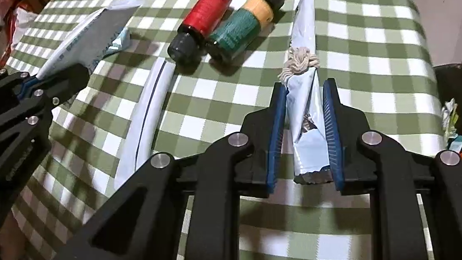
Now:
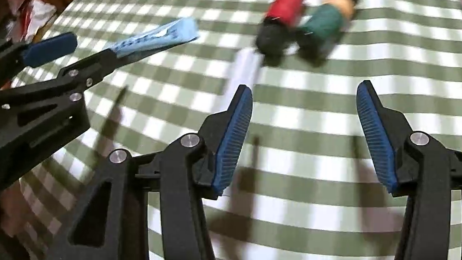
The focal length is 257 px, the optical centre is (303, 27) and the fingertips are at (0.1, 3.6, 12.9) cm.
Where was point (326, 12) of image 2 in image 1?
[239, 18]
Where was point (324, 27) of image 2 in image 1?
[231, 34]
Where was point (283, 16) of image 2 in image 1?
[198, 23]
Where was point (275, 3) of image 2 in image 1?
[193, 10]
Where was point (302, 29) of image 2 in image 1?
[210, 37]
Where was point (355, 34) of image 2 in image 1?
[273, 39]
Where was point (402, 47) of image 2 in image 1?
[323, 53]
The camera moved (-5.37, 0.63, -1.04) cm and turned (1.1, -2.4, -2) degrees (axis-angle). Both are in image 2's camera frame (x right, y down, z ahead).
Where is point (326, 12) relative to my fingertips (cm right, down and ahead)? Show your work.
In image 1: (239, 18)
Lens distortion: small
Without the rotation = (239, 18) rotated by (-1.1, 2.4, 2) degrees = (251, 21)
Parallax in x = 251 - 326 = -75 px
Pixels from centre = 251 - 303 = -52 px
Depth = (focal length * move right - pixels from centre * move ahead) / parallax = (257 * (-5.37) - (-52) * (-1.04)) / (-75) = (-1380.09 - 54.08) / (-75) = -1434.17 / (-75) = 19.1 cm
Right of the camera = (x - centre x) * depth / focal length = (326 - 303) * 19.1 / 257 = 1.7 cm
Down from the camera = (y - centre y) * depth / focal length = (12 - 27) * 19.1 / 257 = -1.1 cm
Offset = (right, down, depth) - fingertips = (1.7, -1.1, 19.1) - (0.1, 3.6, 12.9) = (1.6, -4.7, 6.2) cm
Between the fingers? no
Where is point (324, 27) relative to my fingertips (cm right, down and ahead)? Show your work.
In image 1: (231, 34)
Lens distortion: small
Without the rotation = (231, 34) rotated by (-1.1, 2.4, 2) degrees = (242, 37)
Parallax in x = 242 - 324 = -82 px
Pixels from centre = 242 - 303 = -61 px
Depth = (focal length * move right - pixels from centre * move ahead) / parallax = (257 * (-5.37) - (-61) * (-1.04)) / (-82) = (-1380.09 - 63.44) / (-82) = -1443.53 / (-82) = 17.6 cm
Right of the camera = (x - centre x) * depth / focal length = (324 - 303) * 17.6 / 257 = 1.4 cm
Down from the camera = (y - centre y) * depth / focal length = (27 - 27) * 17.6 / 257 = 0.0 cm
Offset = (right, down, depth) - fingertips = (1.4, 0.0, 17.6) - (0.1, 3.6, 12.9) = (1.3, -3.6, 4.7) cm
Between the fingers? no
